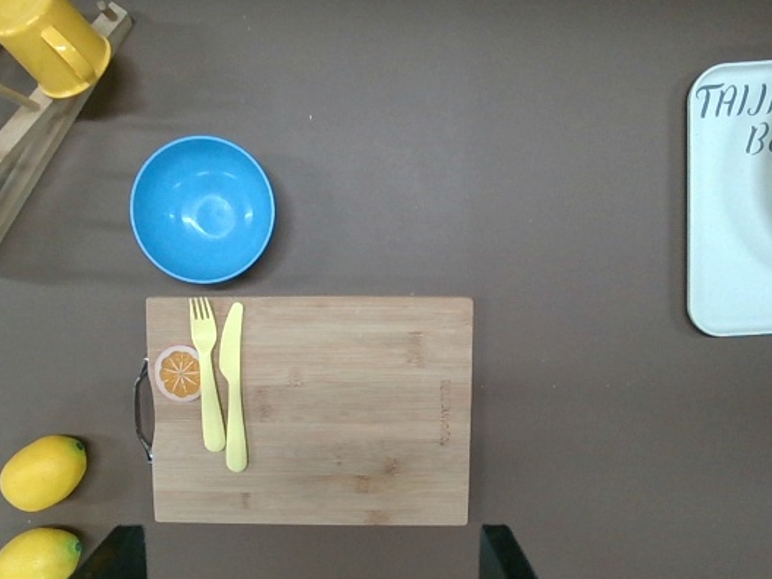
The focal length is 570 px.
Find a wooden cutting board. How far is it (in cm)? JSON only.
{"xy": [345, 405], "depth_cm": 57.5}
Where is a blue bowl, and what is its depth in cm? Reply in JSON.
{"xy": [202, 208], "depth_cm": 56.0}
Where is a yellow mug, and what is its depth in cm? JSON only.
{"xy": [47, 35], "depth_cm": 45.0}
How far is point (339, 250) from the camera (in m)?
0.575
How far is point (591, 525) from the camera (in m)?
0.597
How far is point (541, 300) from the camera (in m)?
0.576
